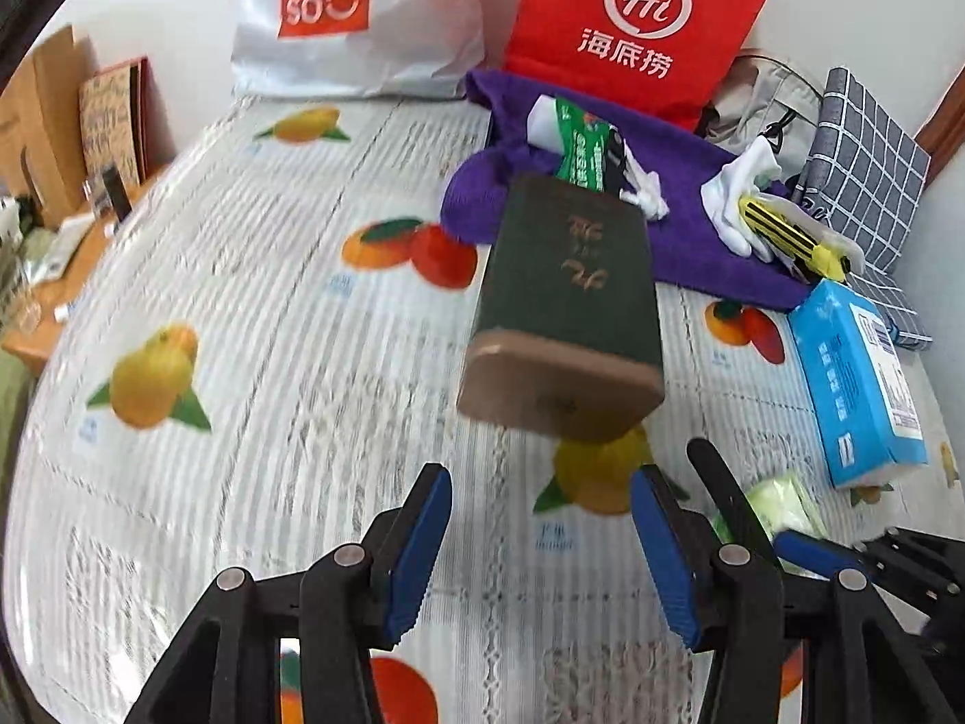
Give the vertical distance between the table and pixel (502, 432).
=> 0 millimetres
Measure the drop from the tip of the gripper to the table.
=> 60 millimetres
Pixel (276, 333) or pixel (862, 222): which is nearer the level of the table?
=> pixel (276, 333)
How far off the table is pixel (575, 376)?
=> 56 millimetres
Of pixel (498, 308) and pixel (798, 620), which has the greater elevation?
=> pixel (798, 620)
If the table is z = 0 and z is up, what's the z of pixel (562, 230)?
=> 62 millimetres
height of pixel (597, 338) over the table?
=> 62 millimetres
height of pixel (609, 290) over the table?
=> 62 millimetres
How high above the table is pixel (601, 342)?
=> 62 millimetres
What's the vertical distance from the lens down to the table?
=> 184 millimetres
